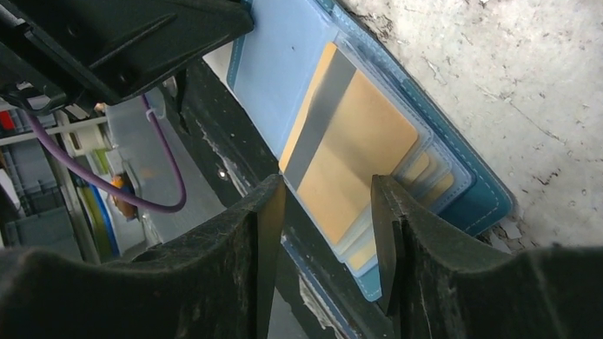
From the look of it, the gold credit card at (353, 137) is 16.2 centimeters from the camera.
